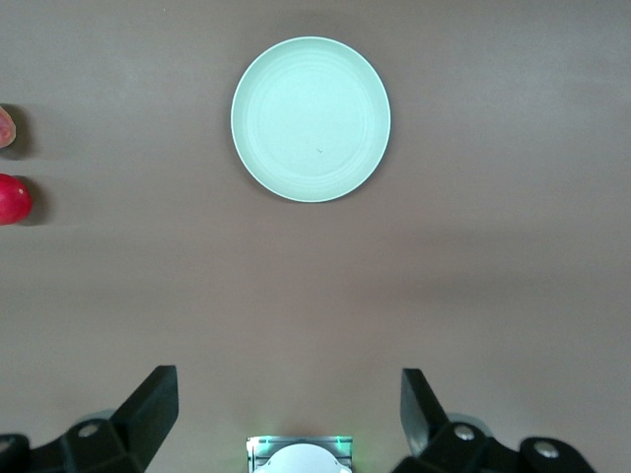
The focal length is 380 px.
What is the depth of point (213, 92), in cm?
55.0
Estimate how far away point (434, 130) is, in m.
0.571
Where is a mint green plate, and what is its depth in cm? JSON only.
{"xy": [312, 107], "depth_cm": 55.6}
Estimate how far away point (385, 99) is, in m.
0.542
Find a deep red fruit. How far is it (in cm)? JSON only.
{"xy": [16, 204], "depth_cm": 54.0}
